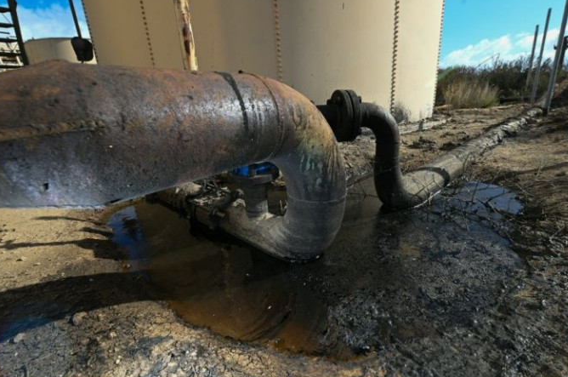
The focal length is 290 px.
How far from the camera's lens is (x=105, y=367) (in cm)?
144

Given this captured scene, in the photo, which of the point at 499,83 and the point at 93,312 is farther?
the point at 499,83

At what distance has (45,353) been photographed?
1519mm

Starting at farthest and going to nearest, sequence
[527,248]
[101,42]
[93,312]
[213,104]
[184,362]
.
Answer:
1. [101,42]
2. [527,248]
3. [93,312]
4. [184,362]
5. [213,104]

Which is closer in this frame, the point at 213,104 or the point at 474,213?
the point at 213,104

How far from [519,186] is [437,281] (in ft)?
7.93

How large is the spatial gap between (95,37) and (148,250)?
6339mm

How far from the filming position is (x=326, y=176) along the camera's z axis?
1.90m

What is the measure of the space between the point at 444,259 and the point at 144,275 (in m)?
2.47

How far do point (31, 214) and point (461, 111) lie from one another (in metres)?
11.2

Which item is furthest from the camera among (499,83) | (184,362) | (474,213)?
(499,83)

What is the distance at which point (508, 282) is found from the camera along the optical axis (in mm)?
2007

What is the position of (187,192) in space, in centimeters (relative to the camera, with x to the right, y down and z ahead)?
(-107, 5, 327)

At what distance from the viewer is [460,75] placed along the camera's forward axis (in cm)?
1494

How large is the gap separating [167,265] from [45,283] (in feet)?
2.73

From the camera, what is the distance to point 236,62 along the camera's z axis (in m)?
5.09

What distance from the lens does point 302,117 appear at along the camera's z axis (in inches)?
64.8

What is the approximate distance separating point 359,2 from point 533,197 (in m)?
3.98

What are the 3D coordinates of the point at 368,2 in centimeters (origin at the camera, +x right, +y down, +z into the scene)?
(148, -324, 502)

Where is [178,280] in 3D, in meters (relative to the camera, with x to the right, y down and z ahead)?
(-0.86, 0.75, 2.41)

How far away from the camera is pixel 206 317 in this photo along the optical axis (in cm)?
199

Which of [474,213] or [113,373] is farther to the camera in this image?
[474,213]

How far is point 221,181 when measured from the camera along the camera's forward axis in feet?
14.4
